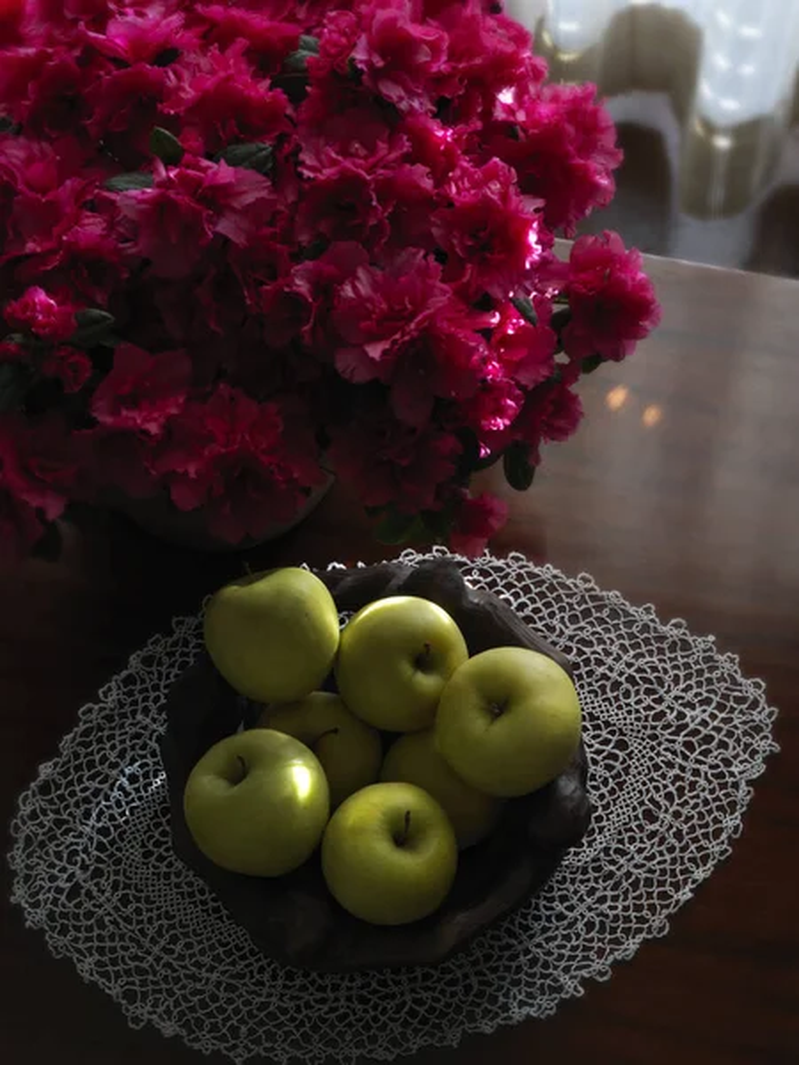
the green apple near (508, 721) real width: 0.074 m
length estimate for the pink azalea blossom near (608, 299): 0.065 m
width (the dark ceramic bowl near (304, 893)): 0.214 m
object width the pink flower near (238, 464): 0.080 m
